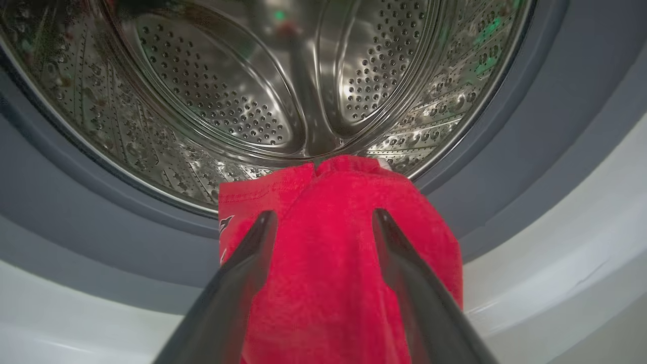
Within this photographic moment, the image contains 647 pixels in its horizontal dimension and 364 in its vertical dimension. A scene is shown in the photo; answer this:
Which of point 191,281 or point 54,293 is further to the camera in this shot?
point 191,281

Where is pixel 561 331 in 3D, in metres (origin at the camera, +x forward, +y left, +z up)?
(0.165, -0.169, -0.112)

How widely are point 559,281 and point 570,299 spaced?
0.02 metres

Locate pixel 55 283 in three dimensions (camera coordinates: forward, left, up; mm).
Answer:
(123, 144, -58)

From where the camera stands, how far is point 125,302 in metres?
0.14

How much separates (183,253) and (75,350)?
0.08m

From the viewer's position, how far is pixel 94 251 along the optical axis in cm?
14.8

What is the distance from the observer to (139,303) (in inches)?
5.58

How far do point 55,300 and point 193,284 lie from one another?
0.07 m

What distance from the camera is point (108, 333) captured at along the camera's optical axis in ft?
0.45

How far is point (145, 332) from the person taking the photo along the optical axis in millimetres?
142

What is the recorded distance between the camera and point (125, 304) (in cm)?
13.8

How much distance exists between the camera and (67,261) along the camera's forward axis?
13.2 cm

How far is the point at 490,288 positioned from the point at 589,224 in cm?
6.7

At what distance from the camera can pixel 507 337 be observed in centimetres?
17.0

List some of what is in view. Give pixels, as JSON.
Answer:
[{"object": "steel drum", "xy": [228, 100]}, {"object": "grey ring", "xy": [506, 167]}]
